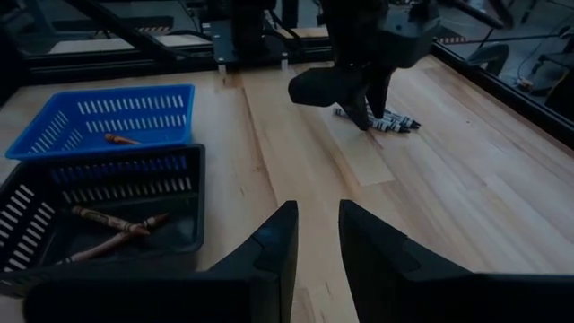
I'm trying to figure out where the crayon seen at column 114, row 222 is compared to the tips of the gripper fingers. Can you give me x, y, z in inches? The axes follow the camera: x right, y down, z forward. [-6.3, 1.3, 5.5]
